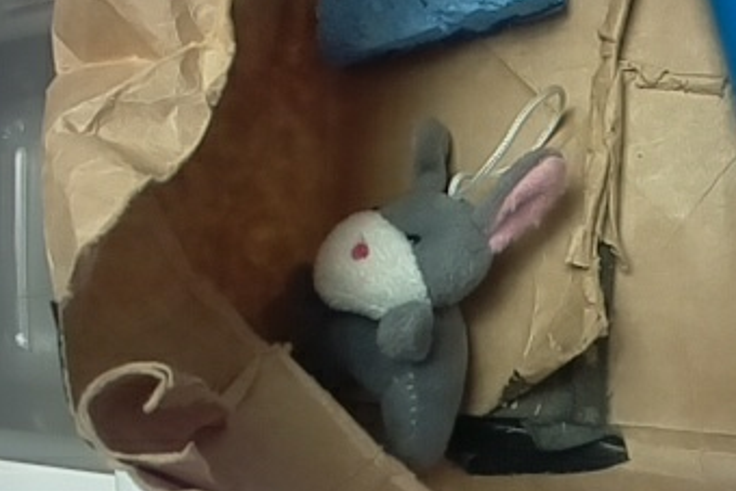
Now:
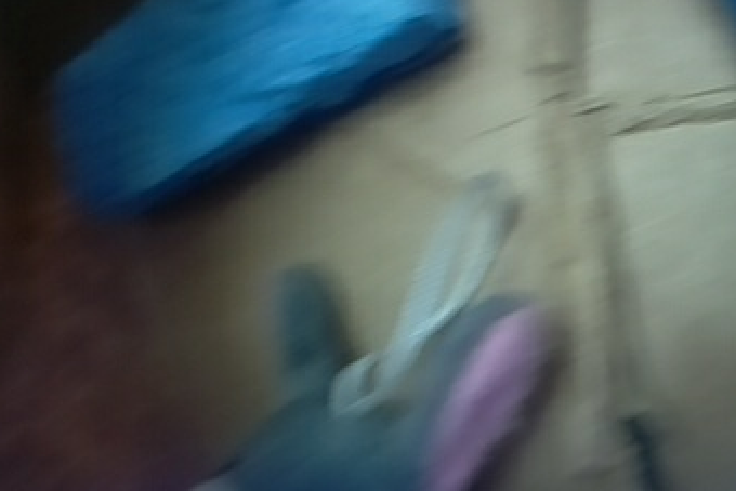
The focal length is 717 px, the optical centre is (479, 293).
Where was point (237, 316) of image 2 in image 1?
[384, 146]
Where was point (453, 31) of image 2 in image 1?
[557, 5]
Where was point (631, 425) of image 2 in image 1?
[603, 246]
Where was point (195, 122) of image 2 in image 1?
[401, 20]
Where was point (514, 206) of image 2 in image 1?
[566, 114]
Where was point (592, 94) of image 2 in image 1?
[628, 60]
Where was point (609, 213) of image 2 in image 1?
[621, 130]
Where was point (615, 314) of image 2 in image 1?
[609, 188]
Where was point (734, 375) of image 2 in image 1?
[669, 240]
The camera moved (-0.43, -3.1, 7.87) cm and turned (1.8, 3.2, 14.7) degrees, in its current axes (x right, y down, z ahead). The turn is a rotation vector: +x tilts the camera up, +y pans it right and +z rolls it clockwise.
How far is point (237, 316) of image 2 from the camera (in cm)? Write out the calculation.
Match in image 1: (384, 146)
Lens distortion: small
Corrected for the turn = (384, 146) rotated by (-1.8, -3.2, -14.7) degrees = (312, 202)
Disparity in y = 202 - 316 = -114 px
Pixels from centre = 202 - 293 = -91 px
Depth = (focal length * move down - pixels from centre * move ahead) / disparity = (717 * (-3.1) - (-91) * 7.87) / (-114) = (-2222.7 - (-716.17)) / (-114) = -1506.53 / (-114) = 13.2 cm
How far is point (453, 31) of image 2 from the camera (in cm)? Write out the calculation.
Match in image 1: (557, 5)
Lens distortion: small
Corrected for the turn = (557, 5) rotated by (-1.8, -3.2, -14.7) degrees = (445, 26)
Disparity in x = 445 - 453 = -8 px, too small to triangulate
Depth ≈ 10.5 cm
